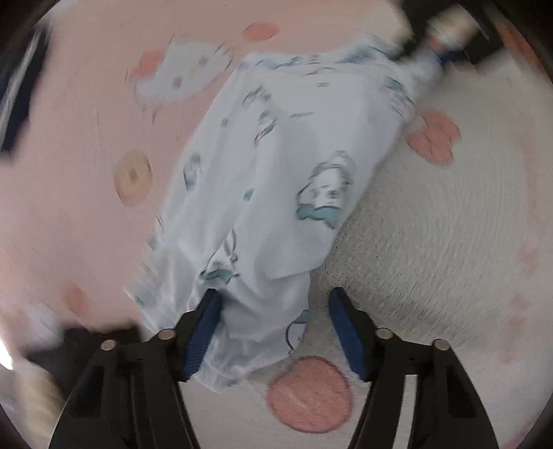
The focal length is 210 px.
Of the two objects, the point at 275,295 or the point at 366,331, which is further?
the point at 275,295

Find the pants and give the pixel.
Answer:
(277, 193)

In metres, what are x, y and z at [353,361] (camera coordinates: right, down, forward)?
(0.031, 0.052, 0.070)

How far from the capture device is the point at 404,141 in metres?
0.106

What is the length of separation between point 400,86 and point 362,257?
116 mm

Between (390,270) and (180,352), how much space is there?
4.24 inches

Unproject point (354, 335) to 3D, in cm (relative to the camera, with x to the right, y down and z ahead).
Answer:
(3.1, 4.1, 7.2)

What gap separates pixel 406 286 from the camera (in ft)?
0.320

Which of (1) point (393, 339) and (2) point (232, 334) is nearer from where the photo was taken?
(1) point (393, 339)

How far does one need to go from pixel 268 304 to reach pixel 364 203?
0.076 meters

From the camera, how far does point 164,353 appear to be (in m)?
0.059

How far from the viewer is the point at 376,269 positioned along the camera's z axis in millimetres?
106

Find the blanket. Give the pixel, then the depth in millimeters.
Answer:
[432,242], 93 millimeters

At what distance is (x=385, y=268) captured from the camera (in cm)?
10.4

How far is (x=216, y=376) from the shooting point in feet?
0.350

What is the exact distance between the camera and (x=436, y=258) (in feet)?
0.300

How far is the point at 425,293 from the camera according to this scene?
0.092 metres

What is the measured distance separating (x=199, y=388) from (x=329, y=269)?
0.157 meters
